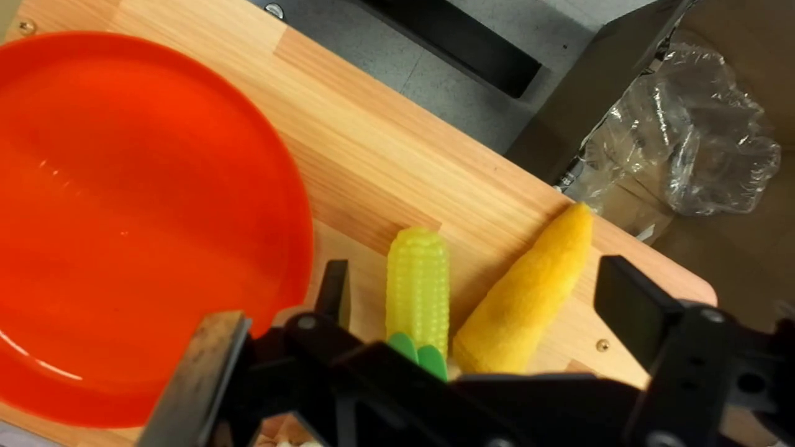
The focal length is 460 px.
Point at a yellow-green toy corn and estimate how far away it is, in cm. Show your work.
Location: (417, 285)
Endpoints: (385, 302), (449, 304)
Size in pixels = sqrt((449 - 385)^2 + (304 - 302)^2) = 64 px
True size: about 3.2 cm
Depth = focal length * true size / size in pixels = 460 * 3.2 / 64 = 23.0 cm
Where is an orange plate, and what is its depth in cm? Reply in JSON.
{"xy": [143, 187], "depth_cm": 22.8}
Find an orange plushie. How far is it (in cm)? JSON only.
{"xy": [528, 298], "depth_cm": 23.4}
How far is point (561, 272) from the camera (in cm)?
23.7
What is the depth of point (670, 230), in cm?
87.1
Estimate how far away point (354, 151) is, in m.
0.239
